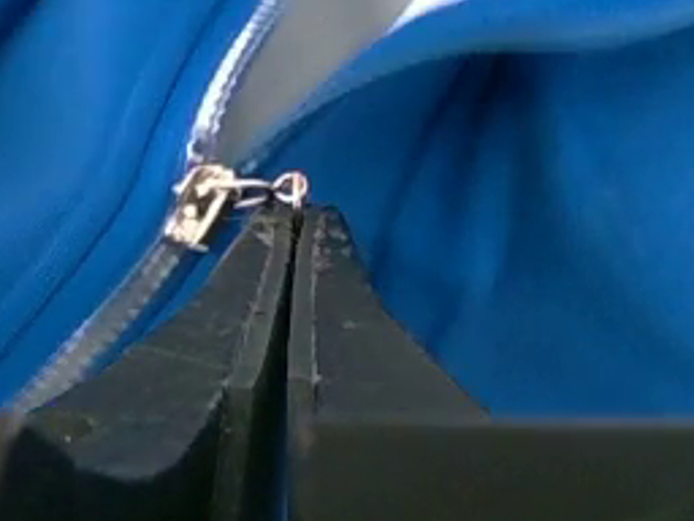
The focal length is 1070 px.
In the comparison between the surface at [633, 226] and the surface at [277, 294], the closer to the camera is the surface at [277, 294].
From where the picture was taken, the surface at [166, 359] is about 92 mm away.
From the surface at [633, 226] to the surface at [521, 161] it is 28 mm.
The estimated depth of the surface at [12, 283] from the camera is 222 mm.
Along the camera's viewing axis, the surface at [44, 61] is 227 mm out.
